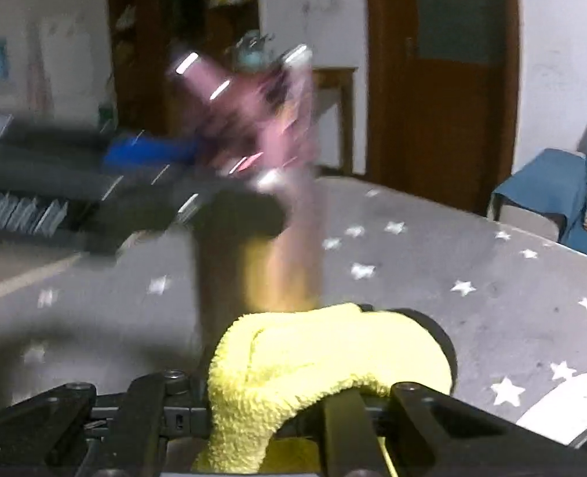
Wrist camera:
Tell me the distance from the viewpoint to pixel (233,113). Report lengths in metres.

0.144 m

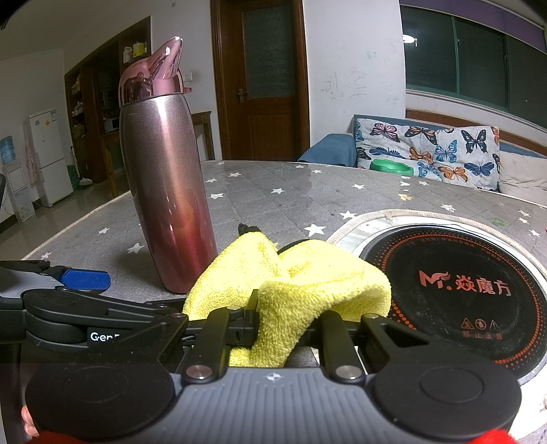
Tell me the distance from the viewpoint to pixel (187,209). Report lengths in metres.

0.175 m

